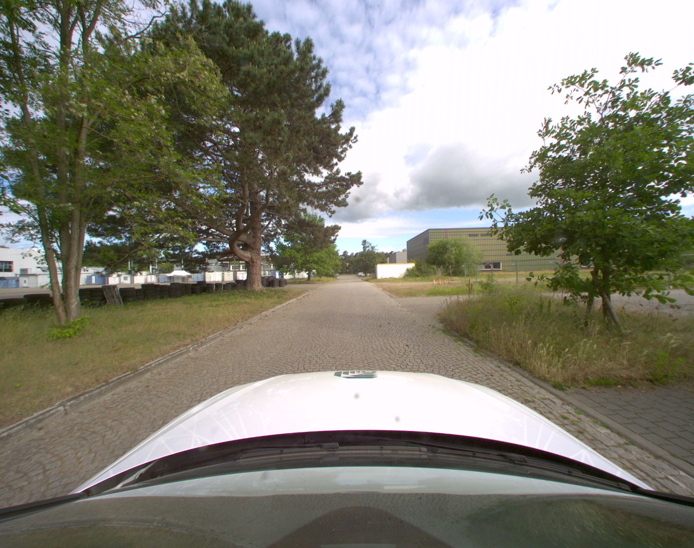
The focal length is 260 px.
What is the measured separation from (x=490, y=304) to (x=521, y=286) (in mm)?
2295

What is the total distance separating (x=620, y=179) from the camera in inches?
192

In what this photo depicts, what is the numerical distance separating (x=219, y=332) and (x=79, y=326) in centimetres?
286

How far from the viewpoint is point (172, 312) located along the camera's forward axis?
28.9ft

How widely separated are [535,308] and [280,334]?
7296 millimetres

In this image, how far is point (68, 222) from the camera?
5.99 metres

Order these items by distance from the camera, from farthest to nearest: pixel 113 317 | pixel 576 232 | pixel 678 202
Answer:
pixel 113 317, pixel 678 202, pixel 576 232

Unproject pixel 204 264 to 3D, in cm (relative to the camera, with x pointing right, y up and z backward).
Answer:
(-1220, 67, -2154)

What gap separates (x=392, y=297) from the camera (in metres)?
15.3

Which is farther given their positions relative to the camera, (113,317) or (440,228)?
(440,228)

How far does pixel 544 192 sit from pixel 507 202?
3.97 ft

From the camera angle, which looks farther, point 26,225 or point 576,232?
point 26,225

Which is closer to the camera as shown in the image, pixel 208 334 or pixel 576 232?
pixel 576 232

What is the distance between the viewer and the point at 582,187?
5.94 meters

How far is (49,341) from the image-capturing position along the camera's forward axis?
481cm

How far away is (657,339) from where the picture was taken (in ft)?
12.5

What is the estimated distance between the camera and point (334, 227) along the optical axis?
22483 mm

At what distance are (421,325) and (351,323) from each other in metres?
2.04

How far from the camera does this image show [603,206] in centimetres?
504

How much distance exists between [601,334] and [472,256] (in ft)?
128

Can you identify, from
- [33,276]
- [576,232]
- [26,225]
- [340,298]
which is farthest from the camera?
[33,276]

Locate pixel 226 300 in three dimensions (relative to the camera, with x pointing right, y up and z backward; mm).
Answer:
(-6239, -1398, -12884)

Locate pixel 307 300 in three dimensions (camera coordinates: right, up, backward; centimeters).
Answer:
(-253, -159, -1478)
